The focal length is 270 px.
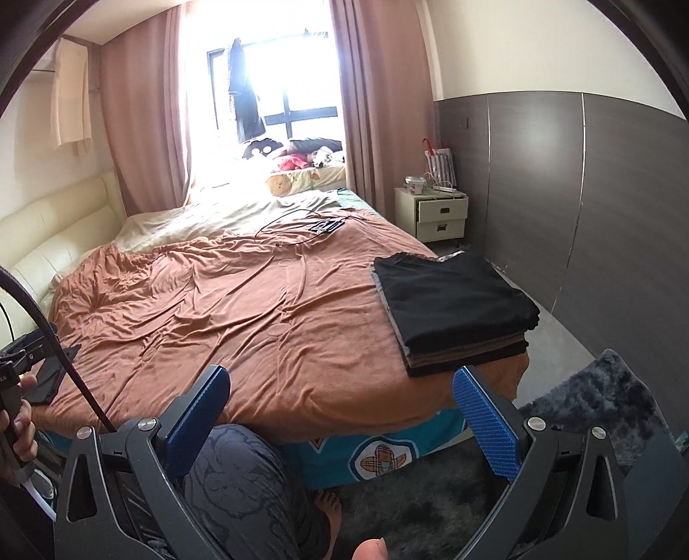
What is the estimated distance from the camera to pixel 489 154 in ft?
4.589

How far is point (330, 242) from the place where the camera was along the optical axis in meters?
0.882

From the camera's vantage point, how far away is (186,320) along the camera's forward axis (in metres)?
0.567

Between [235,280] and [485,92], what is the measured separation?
1806 mm

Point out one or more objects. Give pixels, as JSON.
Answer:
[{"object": "rug", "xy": [603, 396]}]

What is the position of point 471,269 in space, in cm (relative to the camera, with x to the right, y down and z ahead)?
(28.0, -4.9, 52.8)

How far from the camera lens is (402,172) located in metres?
2.019

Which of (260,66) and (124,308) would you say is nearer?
(124,308)

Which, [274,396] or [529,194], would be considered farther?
[529,194]

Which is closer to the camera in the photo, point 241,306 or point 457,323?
point 457,323

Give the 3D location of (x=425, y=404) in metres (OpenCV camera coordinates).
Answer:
(0.140, 0.183, 0.402)

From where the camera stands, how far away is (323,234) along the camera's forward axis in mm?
904

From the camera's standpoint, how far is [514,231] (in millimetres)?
1420

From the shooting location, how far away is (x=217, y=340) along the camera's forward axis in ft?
1.665

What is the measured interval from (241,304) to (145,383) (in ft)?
0.975

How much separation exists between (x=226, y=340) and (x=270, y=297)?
0.165 m

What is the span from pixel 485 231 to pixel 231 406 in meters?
1.877

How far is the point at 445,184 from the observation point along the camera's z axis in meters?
1.881
